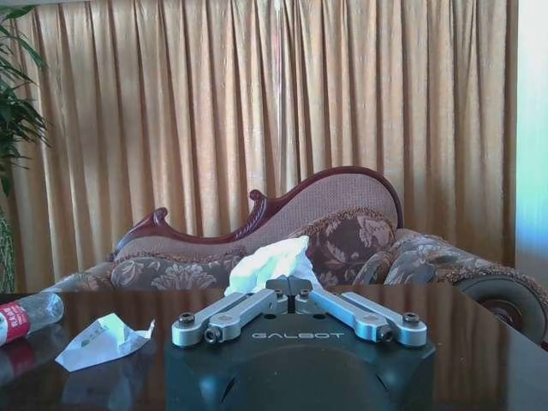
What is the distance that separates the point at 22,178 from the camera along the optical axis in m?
2.504

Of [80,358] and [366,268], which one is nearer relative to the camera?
[80,358]

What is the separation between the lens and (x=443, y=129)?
235.5 cm

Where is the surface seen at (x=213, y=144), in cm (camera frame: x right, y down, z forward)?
(-40.7, -45.5, 242.1)

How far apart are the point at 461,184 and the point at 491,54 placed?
3.001 feet

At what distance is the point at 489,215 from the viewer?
7.805ft

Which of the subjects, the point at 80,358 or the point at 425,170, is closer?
the point at 80,358

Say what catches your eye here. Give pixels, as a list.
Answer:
- wad (270, 263)

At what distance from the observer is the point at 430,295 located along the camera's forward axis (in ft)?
2.142

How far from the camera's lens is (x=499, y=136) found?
2.315 m

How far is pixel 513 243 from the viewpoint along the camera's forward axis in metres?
2.338

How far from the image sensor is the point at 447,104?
233.3cm

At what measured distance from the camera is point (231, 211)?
2.484 metres

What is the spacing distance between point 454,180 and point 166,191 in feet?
6.794

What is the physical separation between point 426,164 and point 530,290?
152.3 centimetres

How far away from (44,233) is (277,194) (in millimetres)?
1812

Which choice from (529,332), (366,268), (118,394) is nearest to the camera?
(118,394)

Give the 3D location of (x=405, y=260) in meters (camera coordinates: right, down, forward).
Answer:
(0.483, 0.191, 1.193)
